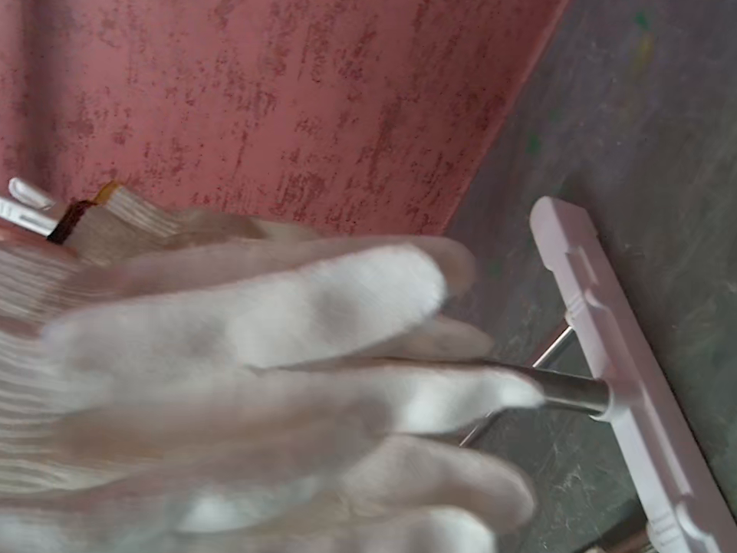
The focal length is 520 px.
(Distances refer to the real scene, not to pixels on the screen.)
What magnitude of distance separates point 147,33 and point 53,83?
0.112 metres

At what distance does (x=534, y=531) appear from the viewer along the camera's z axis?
1.400ft

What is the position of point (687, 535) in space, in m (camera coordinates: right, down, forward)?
(0.178, 0.135, 0.255)

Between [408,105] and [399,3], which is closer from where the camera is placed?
[399,3]

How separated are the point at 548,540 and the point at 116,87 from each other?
23.60 inches

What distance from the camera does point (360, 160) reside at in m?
0.680

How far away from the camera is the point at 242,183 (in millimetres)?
689

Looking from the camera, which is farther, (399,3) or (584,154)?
(399,3)

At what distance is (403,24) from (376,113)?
0.099m

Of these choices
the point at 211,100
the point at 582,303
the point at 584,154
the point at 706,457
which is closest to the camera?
the point at 706,457

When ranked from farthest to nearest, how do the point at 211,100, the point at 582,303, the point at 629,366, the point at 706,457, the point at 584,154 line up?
the point at 211,100 → the point at 584,154 → the point at 582,303 → the point at 629,366 → the point at 706,457

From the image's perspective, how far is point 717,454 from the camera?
28.5cm

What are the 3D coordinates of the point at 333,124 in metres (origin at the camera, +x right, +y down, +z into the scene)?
(-0.036, -0.168, 0.648)

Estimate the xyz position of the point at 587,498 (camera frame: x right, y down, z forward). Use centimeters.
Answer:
(17.4, 16.5, 37.8)

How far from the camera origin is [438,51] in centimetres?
60.0

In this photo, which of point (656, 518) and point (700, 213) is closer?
point (656, 518)

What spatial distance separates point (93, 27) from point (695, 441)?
631 millimetres

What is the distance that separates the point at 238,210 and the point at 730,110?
56.3cm

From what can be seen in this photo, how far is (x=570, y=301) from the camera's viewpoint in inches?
15.15

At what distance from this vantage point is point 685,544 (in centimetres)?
25.2

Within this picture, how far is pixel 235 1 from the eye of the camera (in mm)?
558

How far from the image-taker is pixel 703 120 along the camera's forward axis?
13.80 inches

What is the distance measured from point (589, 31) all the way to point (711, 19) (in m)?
0.152
